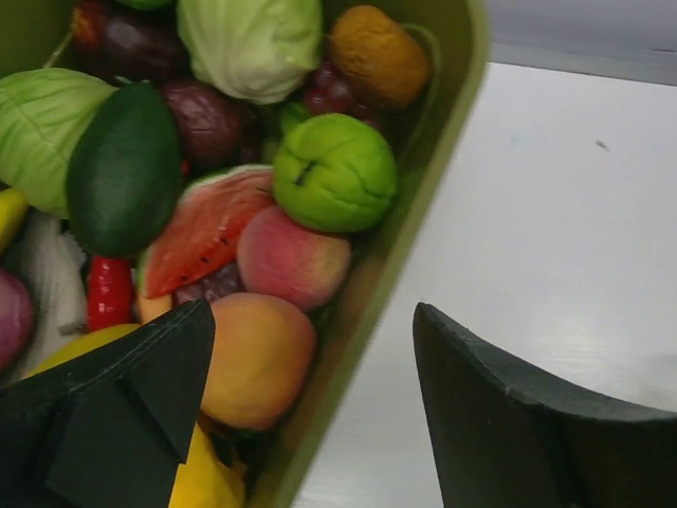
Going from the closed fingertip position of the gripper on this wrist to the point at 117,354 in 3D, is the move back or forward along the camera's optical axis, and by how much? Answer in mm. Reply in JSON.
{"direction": "back", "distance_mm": 55}

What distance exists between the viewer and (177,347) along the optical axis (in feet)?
0.378

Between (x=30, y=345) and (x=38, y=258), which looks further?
(x=38, y=258)

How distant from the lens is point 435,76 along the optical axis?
280mm

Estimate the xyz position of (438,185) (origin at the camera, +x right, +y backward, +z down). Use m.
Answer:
(0.047, -0.218, -0.032)

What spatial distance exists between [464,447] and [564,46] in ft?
1.531

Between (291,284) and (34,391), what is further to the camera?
(291,284)

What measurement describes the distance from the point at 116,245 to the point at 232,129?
10.4cm

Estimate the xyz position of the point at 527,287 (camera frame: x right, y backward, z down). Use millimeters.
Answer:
(160, -393, 28)

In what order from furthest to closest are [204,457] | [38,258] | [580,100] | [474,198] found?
1. [580,100]
2. [474,198]
3. [38,258]
4. [204,457]

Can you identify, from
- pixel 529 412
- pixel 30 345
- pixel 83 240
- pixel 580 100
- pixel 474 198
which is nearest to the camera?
pixel 529 412

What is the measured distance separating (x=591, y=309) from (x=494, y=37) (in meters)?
0.265

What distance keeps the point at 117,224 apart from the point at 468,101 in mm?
187

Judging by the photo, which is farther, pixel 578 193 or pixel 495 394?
pixel 578 193

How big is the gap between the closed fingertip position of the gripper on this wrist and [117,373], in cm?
7.2

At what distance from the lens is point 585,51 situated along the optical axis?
1.466 feet

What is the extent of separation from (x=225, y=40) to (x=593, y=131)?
13.65 inches

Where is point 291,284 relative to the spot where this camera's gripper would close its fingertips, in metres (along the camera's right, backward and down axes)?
(-0.018, -0.116, -0.001)

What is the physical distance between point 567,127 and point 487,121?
78 millimetres

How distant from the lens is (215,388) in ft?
0.740

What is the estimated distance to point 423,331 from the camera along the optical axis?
133 millimetres

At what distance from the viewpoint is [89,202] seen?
0.230m

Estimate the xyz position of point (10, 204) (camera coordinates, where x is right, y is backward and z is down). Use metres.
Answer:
(-0.217, -0.294, -0.032)

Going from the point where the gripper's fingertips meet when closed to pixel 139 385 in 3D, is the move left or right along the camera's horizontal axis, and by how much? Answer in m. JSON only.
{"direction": "left", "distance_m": 0.032}

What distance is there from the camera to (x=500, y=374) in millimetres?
86

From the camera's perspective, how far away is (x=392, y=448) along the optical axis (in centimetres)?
35.3

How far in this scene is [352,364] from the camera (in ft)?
0.653
